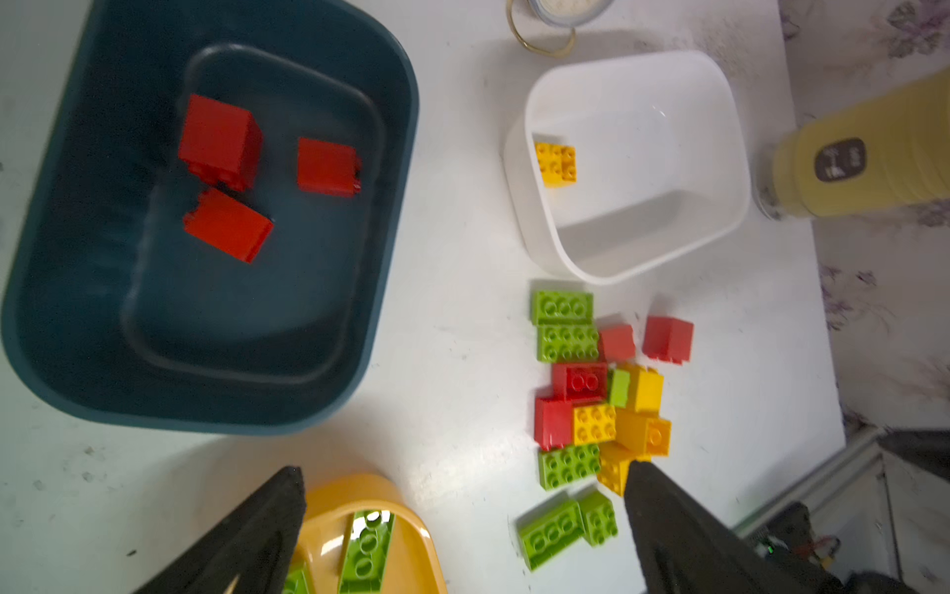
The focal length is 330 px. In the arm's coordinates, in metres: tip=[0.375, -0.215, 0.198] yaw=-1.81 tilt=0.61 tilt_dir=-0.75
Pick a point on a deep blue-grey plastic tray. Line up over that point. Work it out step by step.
Deep blue-grey plastic tray: at (153, 332)
Where the gripper would land: (389, 374)
Offset right in the picture ≈ -0.152 m
Offset up in the picture ≈ 0.035 m
Picture right, in the arm's axes = (cos(yaw), sin(yaw)) = (cos(-1.81), sin(-1.81)) = (-0.237, -0.972)
Picture up, in the arm's axes = (-sin(yaw), cos(yaw)) = (0.972, -0.237)
Move = offset right × picture right + offset up × picture up = -0.152 × (-0.237, -0.972) + 0.035 × (0.972, -0.237) = (0.070, 0.139) m
Goal = tip + move = (0.375, -0.215) + (0.070, 0.139) = (0.445, -0.076) m
Distance to move = √(0.070² + 0.139²) = 0.156 m
Lined up already (within 0.02 m)? 0.156 ≥ 0.02, so no
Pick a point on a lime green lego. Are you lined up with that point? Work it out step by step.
Lime green lego: at (565, 465)
Where the gripper would land: (389, 374)
Offset right in the picture ≈ 0.163 m
Offset up in the picture ≈ -0.088 m
Picture right, in the arm's axes = (cos(yaw), sin(yaw)) = (cos(-1.81), sin(-1.81)) = (-0.237, -0.972)
Picture up, in the arm's axes = (-sin(yaw), cos(yaw)) = (0.972, -0.237)
Move = offset right × picture right + offset up × picture up = 0.163 × (-0.237, -0.972) + (-0.088) × (0.972, -0.237) = (-0.124, -0.138) m
Goal = tip + move = (0.375, -0.215) + (-0.124, -0.138) = (0.251, -0.353) m
Distance to move = √((-0.124)² + (-0.138)²) = 0.186 m
Lined up (within 0.02 m)? 0.186 ≥ 0.02, so no
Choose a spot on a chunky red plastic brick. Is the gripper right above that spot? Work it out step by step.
Chunky red plastic brick: at (222, 221)
Where the gripper would land: (389, 374)
Offset right in the picture ≈ -0.112 m
Offset up in the picture ≈ 0.103 m
Picture right, in the arm's axes = (cos(yaw), sin(yaw)) = (cos(-1.81), sin(-1.81)) = (-0.237, -0.972)
Picture up, in the arm's axes = (-sin(yaw), cos(yaw)) = (0.972, -0.237)
Move = offset right × picture right + offset up × picture up = -0.112 × (-0.237, -0.972) + 0.103 × (0.972, -0.237) = (0.127, 0.084) m
Goal = tip + move = (0.375, -0.215) + (0.127, 0.084) = (0.502, -0.131) m
Distance to move = √(0.127² + 0.084²) = 0.152 m
Lined up (within 0.02 m)? 0.152 ≥ 0.02, so no
